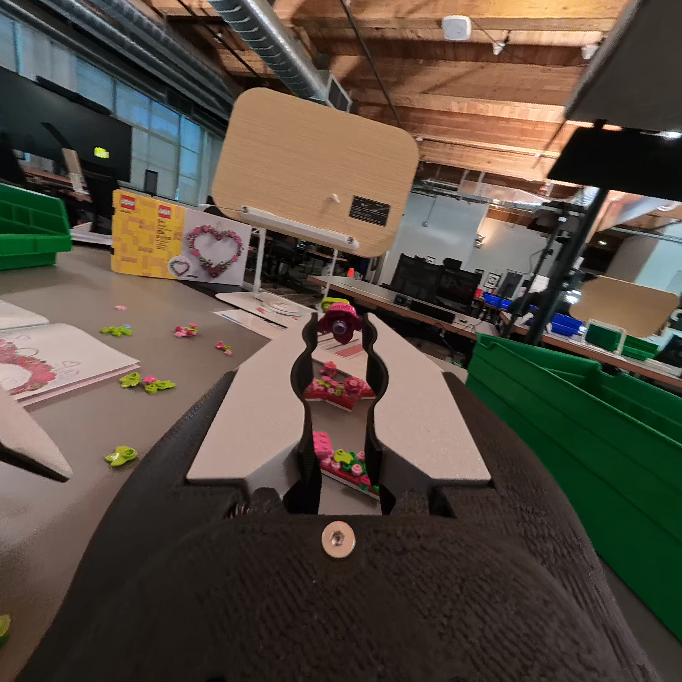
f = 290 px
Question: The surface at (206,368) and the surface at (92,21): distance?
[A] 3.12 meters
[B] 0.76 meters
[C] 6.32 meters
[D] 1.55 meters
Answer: C

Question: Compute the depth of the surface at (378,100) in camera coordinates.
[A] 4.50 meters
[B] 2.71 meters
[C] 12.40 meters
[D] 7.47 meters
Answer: A

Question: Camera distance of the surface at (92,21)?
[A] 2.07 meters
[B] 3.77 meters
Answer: B

